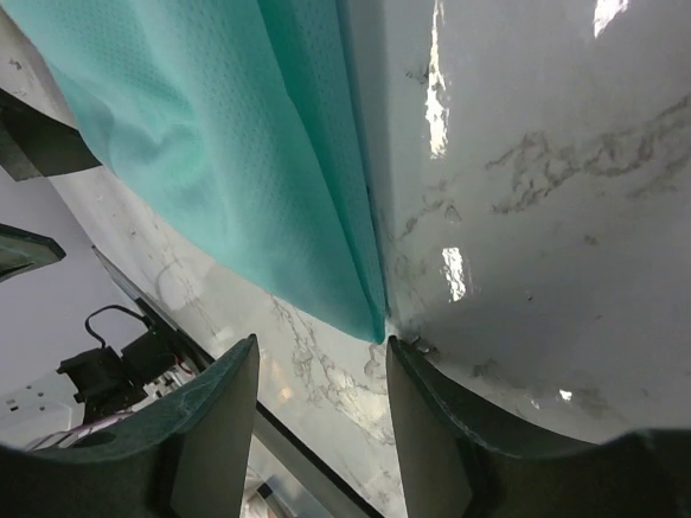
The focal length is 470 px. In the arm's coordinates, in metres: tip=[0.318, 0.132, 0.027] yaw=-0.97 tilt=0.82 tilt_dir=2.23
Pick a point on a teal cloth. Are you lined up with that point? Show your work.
Teal cloth: pixel (212, 103)
Going straight down, the gripper lands at: (364, 315)
Gap right in the picture ≈ -0.028 m
Gap up in the picture ≈ 0.076 m
Picture right, in the arm's axes = (cos(yaw), sin(yaw)) = (cos(-0.97), sin(-0.97)) = (0.565, -0.825)
Picture up, in the arm's axes = (-sin(yaw), cos(yaw)) = (0.825, 0.565)
Move = gap right * picture right + gap up * picture up = -0.028 * (0.565, -0.825) + 0.076 * (0.825, 0.565) = (0.047, 0.066) m
Target = tip + move = (0.318, 0.132) + (0.047, 0.066) = (0.365, 0.198) m
Distance to move = sqrt(0.047^2 + 0.066^2) = 0.081 m
Lined up (within 0.02 m)? 0.081 >= 0.02, so no
